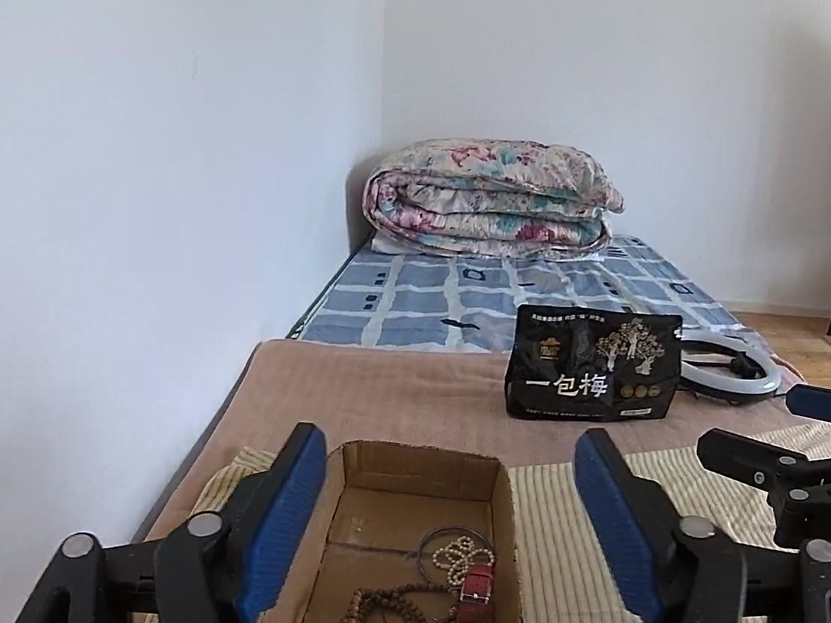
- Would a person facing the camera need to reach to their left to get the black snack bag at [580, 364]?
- Yes
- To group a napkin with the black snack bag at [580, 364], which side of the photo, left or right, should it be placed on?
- Right
